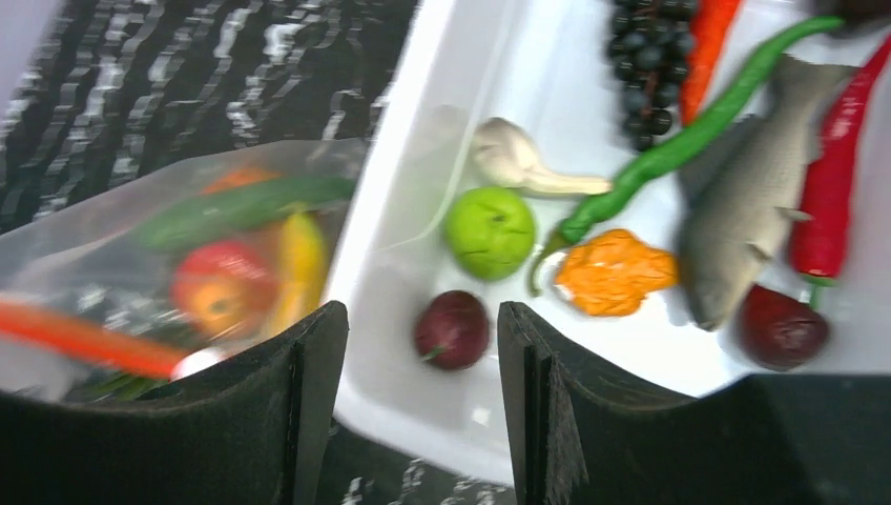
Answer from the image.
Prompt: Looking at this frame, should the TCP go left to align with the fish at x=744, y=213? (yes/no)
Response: No

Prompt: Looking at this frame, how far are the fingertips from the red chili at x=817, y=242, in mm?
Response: About 294 millimeters straight-line.

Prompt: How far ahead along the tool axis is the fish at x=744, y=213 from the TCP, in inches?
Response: 5.0 inches more.

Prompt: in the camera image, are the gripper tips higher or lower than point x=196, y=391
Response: The gripper tips are higher in the camera image.

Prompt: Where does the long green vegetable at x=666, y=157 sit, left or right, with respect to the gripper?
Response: Right, that's it.

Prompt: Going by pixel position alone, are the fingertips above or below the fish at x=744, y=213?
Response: In the camera image, the fingertips are below the fish at x=744, y=213.

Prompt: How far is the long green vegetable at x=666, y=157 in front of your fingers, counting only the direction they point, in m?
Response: 0.181 meters ahead.

